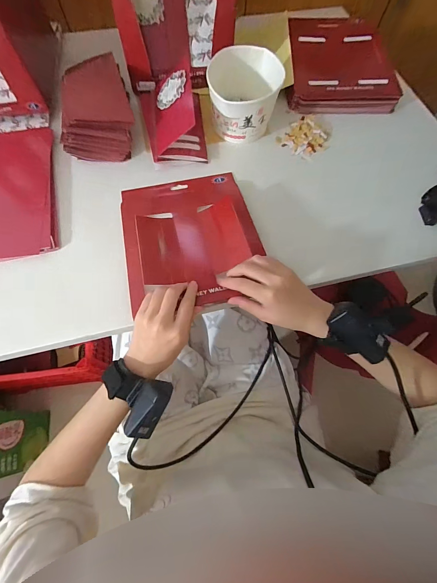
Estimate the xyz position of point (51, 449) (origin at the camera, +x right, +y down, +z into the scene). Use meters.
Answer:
(-0.197, 0.186, 0.330)

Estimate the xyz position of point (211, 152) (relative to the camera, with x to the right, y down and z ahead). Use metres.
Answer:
(-0.012, -0.254, 0.512)

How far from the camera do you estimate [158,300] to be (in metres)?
0.34

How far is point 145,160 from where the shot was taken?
1.632ft

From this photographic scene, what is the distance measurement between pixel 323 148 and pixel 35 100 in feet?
1.72

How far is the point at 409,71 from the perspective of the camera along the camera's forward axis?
1105 millimetres

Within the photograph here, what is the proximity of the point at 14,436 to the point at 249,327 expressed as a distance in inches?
25.63

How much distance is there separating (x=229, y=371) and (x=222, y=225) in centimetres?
24.4

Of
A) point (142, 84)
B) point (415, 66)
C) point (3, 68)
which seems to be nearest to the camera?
point (3, 68)

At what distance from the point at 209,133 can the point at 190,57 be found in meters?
0.17

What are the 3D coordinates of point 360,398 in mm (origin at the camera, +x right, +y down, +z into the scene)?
(343, 257, 675)

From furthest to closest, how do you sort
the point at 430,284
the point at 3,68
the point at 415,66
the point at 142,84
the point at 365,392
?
the point at 415,66, the point at 430,284, the point at 365,392, the point at 142,84, the point at 3,68

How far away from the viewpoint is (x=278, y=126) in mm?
544

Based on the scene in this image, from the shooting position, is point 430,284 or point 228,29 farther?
point 430,284

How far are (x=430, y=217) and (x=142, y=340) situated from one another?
1.559 ft

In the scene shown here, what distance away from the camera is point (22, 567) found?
244 mm

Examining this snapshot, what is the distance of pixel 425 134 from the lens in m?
0.53

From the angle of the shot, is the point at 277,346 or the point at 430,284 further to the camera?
the point at 430,284

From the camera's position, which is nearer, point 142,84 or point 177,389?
point 177,389

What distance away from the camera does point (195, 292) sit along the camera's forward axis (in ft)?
1.20

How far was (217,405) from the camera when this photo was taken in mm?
450

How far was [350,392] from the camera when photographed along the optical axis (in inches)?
27.64

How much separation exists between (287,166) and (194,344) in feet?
1.21
